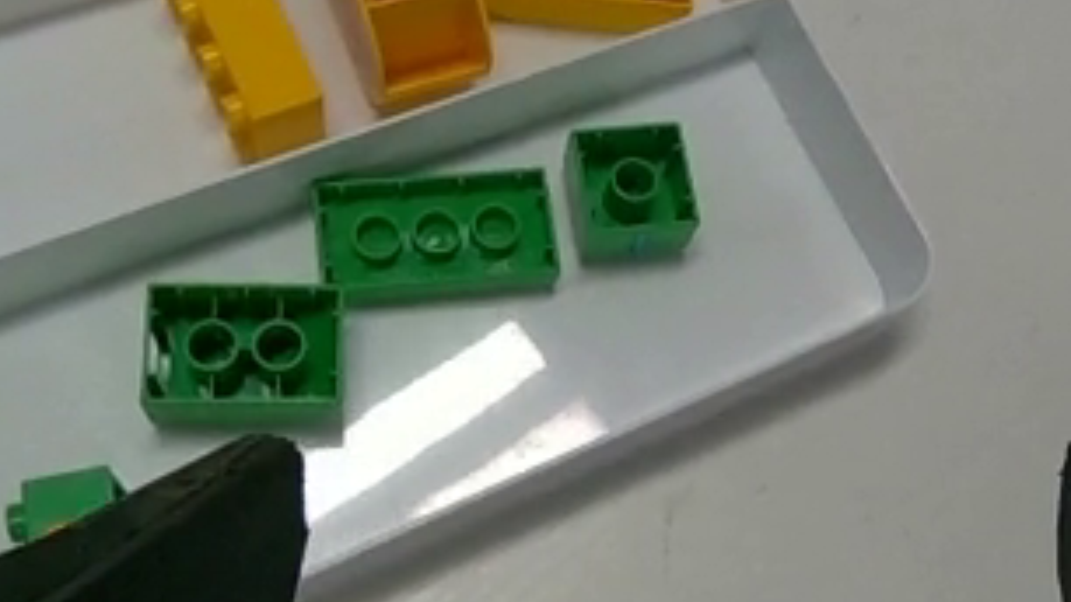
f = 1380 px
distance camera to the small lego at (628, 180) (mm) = 388
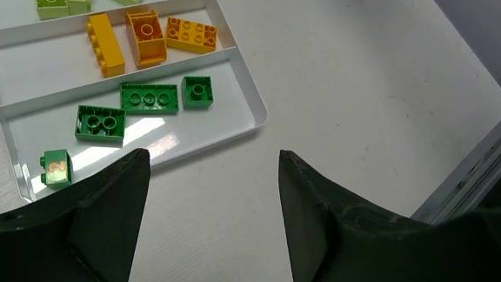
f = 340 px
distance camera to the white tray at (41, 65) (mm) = 368
